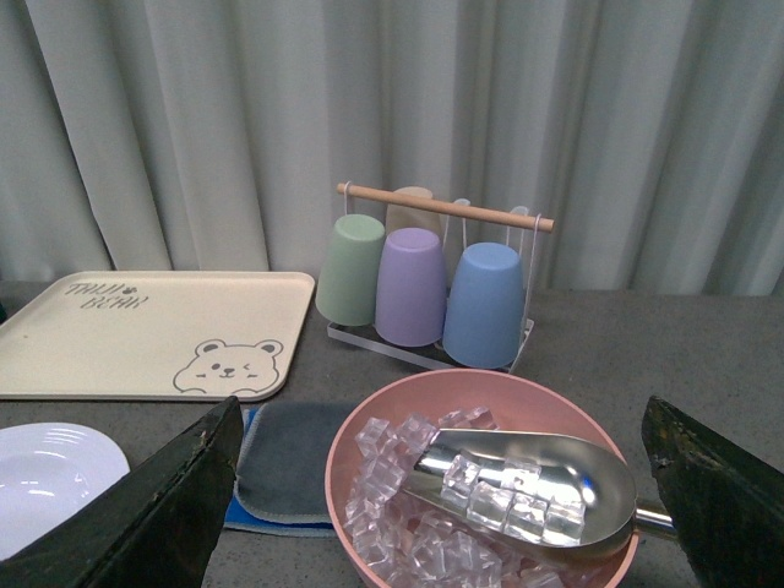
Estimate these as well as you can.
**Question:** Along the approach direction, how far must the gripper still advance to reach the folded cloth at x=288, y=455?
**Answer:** Approximately 0.234 metres.

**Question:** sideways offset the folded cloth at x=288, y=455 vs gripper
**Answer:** Left by 0.103 metres.

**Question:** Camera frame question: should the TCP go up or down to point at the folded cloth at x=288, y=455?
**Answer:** Down.

